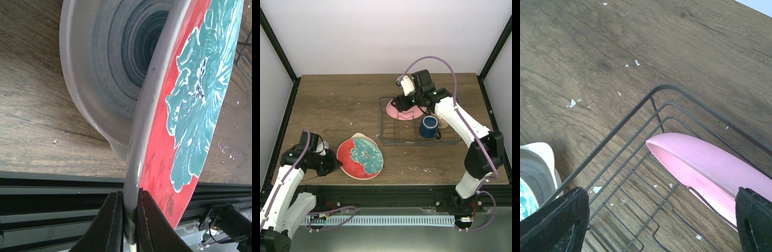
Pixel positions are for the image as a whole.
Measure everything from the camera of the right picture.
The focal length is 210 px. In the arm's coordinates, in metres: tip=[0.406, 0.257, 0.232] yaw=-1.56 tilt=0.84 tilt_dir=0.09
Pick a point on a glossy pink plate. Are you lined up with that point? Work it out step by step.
Glossy pink plate: at (718, 168)
Spot straight below the gripper: (674, 208)
Gap right in the image ≈ 0.030 m
Gap up in the image ≈ 0.018 m
Image right, in the arm's axes = (cos(yaw), sin(yaw)) = (cos(-1.56), sin(-1.56)) = (0.011, -1.000)
Image up, in the arm's axes = (-sin(yaw), cos(yaw)) = (1.000, 0.011)
Move = gap right * image right + gap up * image up = 0.030 * (0.011, -1.000) + 0.018 * (1.000, 0.011) = (0.018, -0.030) m
Goal = tip + move = (0.406, 0.257) + (0.018, -0.030) = (0.424, 0.227) m
Distance to move = sqrt(0.018^2 + (-0.030)^2) = 0.035 m
Lined up (within 0.02 m)? 0.035 >= 0.02, so no
